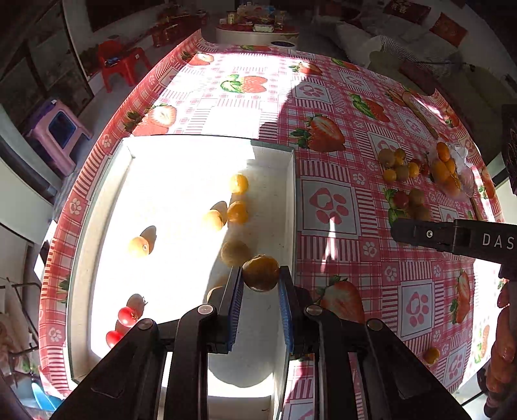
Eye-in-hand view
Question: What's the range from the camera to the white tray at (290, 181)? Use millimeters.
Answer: About 195 millimeters.

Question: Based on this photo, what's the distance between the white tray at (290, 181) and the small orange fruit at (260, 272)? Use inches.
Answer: About 4.3 inches.

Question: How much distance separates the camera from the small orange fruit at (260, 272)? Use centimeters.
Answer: About 11.5 centimeters.

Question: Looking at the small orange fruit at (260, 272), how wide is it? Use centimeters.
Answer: About 2.2 centimeters.

